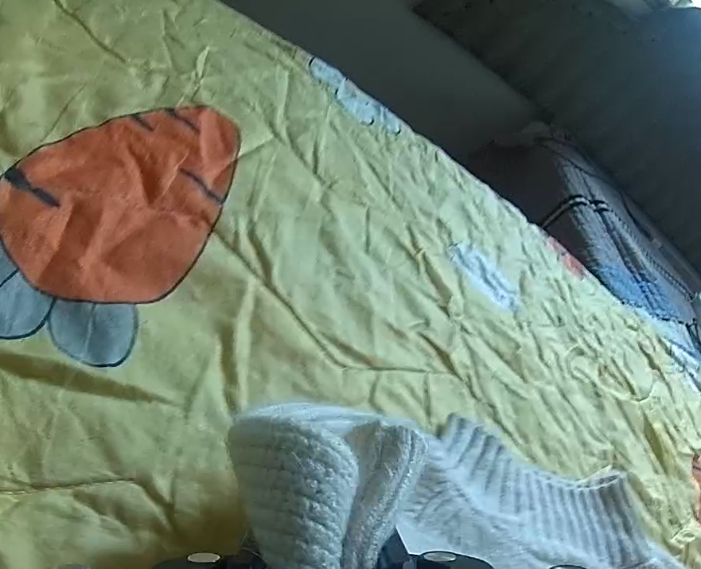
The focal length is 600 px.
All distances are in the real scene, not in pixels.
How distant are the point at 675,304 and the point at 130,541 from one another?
44.80 inches

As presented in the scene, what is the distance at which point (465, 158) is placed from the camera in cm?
135.9

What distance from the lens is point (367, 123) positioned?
52.0cm

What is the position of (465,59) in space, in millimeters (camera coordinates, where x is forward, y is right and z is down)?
(1275, 260, -519)

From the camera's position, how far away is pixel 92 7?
14.06 inches

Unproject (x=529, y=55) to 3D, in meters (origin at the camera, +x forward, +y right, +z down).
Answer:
(1.254, 0.407, -0.536)

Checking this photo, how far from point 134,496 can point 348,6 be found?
1228 millimetres

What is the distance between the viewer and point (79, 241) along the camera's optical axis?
221 millimetres

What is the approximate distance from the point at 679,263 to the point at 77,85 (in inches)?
61.08

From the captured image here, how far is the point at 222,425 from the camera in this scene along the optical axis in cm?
21.4

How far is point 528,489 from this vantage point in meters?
0.299

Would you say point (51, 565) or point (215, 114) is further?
point (215, 114)

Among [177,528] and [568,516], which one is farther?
[568,516]

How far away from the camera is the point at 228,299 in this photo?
25.7cm

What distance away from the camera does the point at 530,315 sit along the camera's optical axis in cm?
47.2

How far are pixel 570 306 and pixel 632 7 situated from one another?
1025mm

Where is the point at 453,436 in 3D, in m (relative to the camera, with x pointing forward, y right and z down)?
(0.289, 0.052, 0.075)

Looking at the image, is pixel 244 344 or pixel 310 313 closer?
pixel 244 344

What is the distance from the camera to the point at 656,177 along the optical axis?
1425 millimetres

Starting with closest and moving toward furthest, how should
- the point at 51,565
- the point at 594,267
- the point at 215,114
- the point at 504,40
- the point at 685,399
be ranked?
1. the point at 51,565
2. the point at 215,114
3. the point at 685,399
4. the point at 594,267
5. the point at 504,40

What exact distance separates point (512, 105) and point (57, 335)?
1326 millimetres

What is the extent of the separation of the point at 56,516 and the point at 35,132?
182 millimetres

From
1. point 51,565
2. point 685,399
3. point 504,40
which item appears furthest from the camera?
point 504,40
